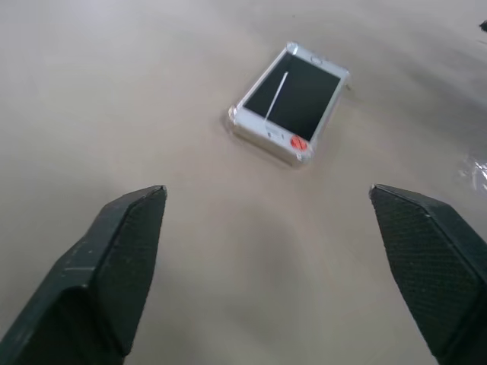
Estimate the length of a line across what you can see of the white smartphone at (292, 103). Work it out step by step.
Physical span ≈ 5.6 cm
Edges: (255, 83), (327, 121)
Apparent span = √((327 − 255)² + (121 − 83)²) = 81 px
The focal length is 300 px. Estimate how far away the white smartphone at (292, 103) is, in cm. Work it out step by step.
Depth = focal length × physical span ÷ apparent span = 300 × 5.6 ÷ 81 = 20.7 cm
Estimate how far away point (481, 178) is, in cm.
21.0
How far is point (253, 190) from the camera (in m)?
0.167
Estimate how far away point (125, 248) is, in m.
0.067
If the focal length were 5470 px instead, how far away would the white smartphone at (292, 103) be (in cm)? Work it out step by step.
Depth = focal length × physical span ÷ apparent span = 5470 × 5.6 ÷ 81 = 378.2 cm
